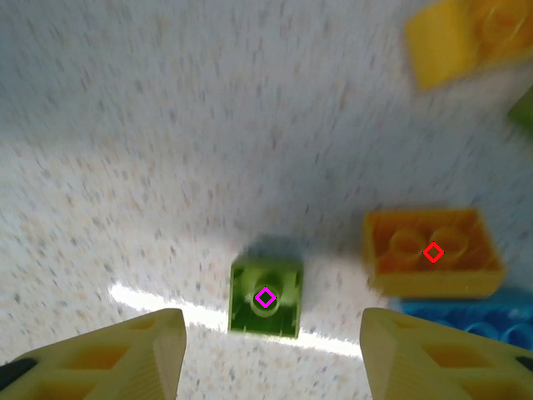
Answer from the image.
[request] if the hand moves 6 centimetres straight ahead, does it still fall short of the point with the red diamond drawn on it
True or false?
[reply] false
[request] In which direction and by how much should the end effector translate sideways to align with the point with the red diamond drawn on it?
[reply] right 6 centimetres
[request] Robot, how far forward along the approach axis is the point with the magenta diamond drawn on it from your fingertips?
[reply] 4 centimetres
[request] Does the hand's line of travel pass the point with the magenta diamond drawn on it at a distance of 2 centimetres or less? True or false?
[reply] false
